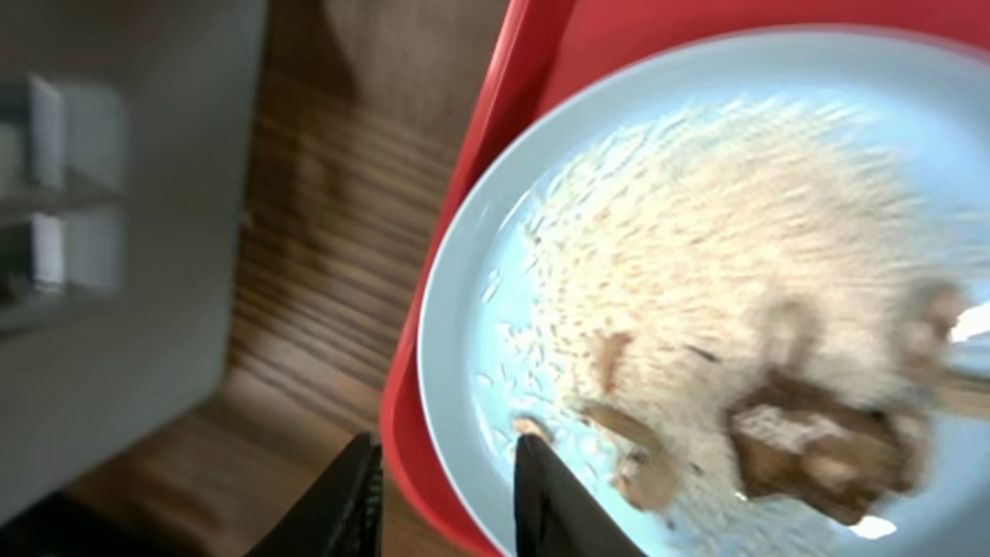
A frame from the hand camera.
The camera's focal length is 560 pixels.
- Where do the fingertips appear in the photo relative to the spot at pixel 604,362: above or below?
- Below
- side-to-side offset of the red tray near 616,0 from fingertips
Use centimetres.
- Right 4.6 cm
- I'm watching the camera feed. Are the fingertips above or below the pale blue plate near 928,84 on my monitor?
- Below
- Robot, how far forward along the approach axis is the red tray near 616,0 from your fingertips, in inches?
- 3.8 in
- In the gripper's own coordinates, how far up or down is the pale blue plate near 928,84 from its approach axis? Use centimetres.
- Up 5.3 cm
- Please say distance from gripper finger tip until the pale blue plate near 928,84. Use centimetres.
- 13.9 cm
